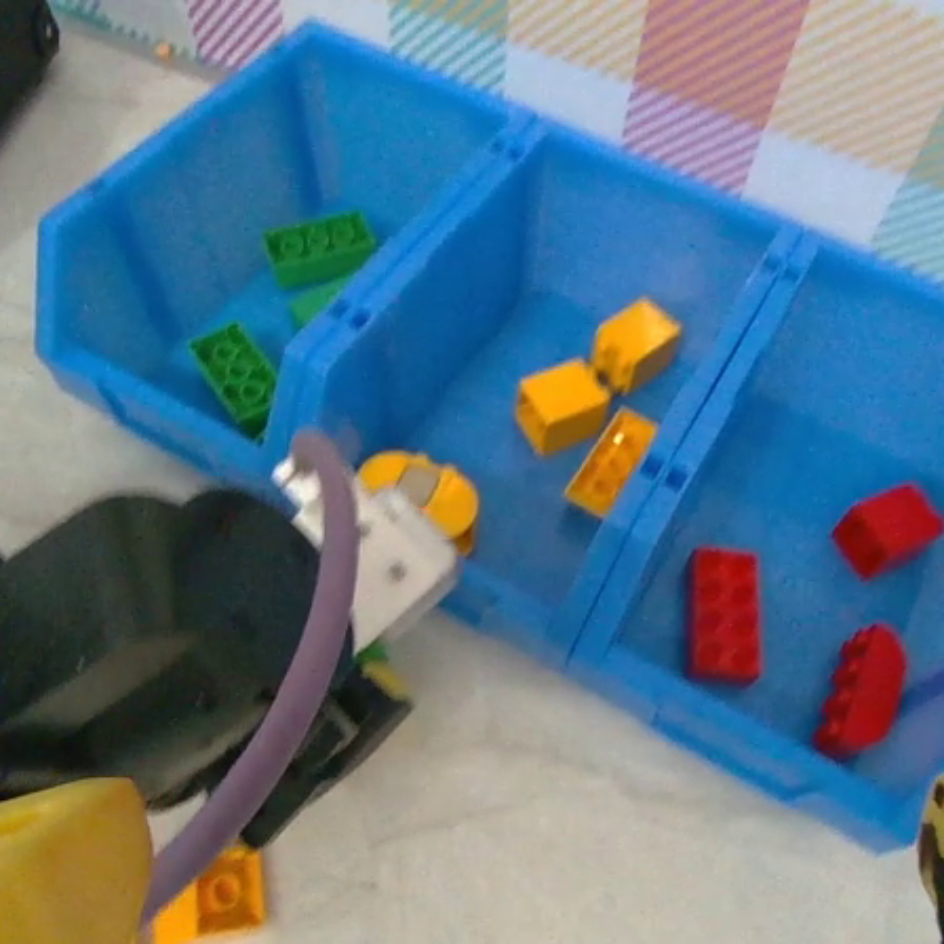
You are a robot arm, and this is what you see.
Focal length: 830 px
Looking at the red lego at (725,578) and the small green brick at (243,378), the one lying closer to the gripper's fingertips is the red lego.
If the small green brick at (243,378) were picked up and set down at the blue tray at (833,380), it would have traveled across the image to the right.
